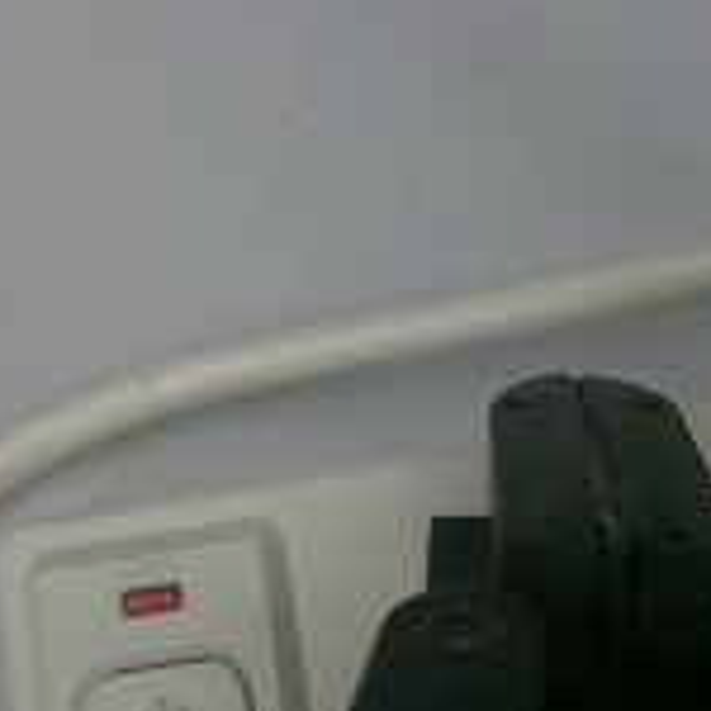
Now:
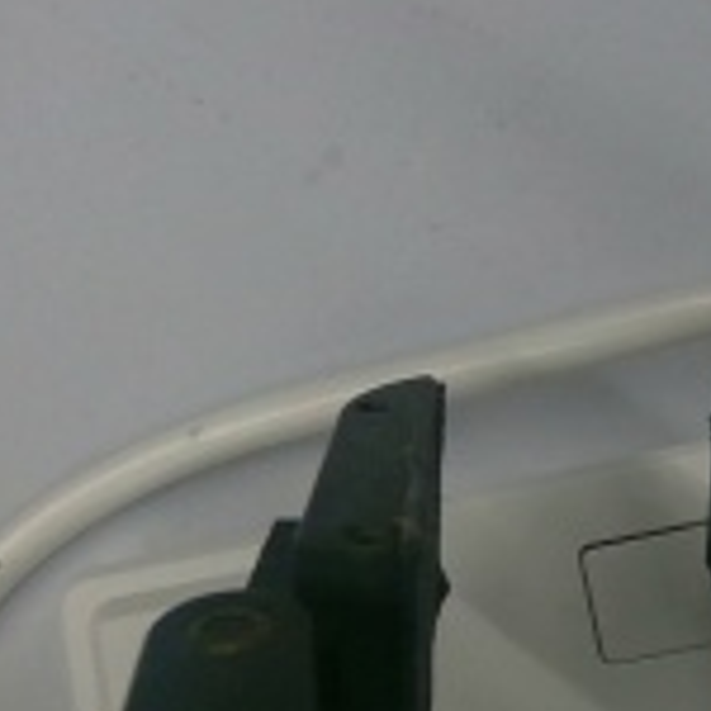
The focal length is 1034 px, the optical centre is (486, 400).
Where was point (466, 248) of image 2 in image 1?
[441, 200]
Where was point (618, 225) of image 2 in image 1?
[600, 182]
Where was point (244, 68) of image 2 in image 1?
[215, 1]
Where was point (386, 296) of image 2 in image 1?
[354, 247]
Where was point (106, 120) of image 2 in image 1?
[69, 50]
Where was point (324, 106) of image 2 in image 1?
[298, 45]
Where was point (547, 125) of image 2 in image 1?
[531, 74]
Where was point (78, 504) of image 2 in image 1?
[24, 451]
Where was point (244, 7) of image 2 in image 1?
out of view
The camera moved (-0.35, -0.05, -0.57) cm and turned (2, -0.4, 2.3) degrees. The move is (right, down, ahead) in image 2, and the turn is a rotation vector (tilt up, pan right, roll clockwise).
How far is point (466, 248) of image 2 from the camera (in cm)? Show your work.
In image 1: (441, 200)
Lens distortion: small
Without the rotation = (441, 200) rotated by (-2, 0.4, -2.3) degrees = (441, 239)
Parallax in x = 441 - 466 = -25 px
Pixels from centre = 441 - 486 = -45 px
Depth = (focal length * move right - pixels from centre * move ahead) / parallax = (1034 * (-0.35) - (-45) * (-0.57)) / (-25) = (-361.9 - 25.65) / (-25) = -387.55 / (-25) = 15.5 cm
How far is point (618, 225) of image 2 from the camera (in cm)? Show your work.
In image 1: (600, 182)
Lens distortion: small
Without the rotation = (600, 182) rotated by (-2, 0.4, -2.3) degrees = (598, 215)
Parallax in x = 598 - 618 = -20 px
Pixels from centre = 598 - 486 = 112 px
Depth = (focal length * move right - pixels from centre * move ahead) / parallax = (1034 * (-0.35) - 112 * (-0.57)) / (-20) = (-361.9 - (-63.84)) / (-20) = -298.06 / (-20) = 14.9 cm
